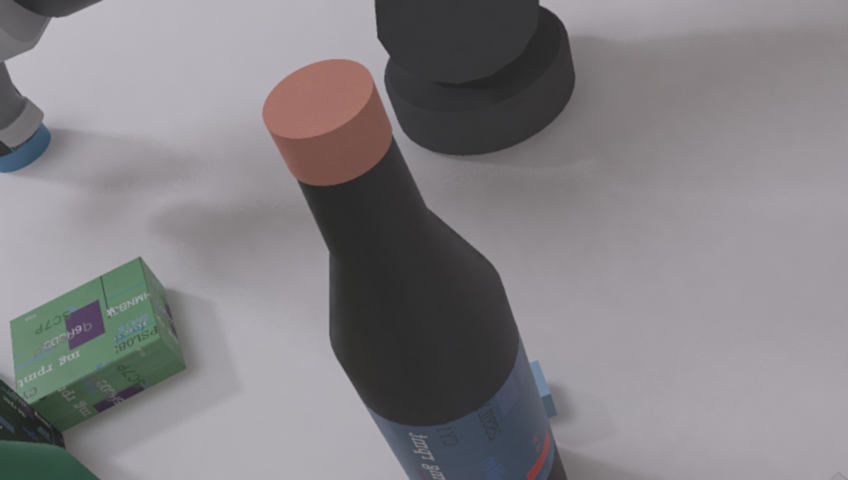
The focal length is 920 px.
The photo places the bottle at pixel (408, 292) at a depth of 267mm.
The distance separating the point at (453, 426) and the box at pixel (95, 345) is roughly 259mm.
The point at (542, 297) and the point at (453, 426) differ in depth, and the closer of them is the point at (453, 426).
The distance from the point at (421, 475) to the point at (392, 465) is 95mm.
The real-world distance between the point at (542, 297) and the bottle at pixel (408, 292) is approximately 209mm.
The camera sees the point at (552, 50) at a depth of 534mm.
